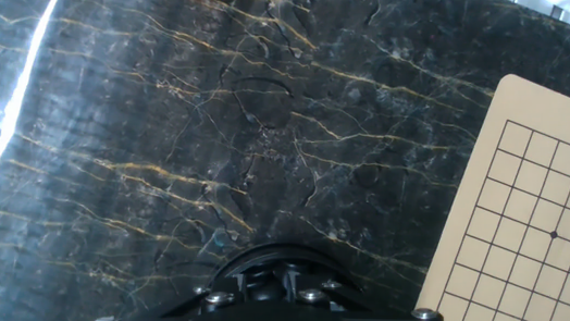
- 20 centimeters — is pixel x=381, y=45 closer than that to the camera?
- Nope.
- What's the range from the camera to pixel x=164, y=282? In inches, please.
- Around 14.5 inches.
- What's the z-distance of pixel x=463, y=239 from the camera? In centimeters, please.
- Around 39.0 centimeters.
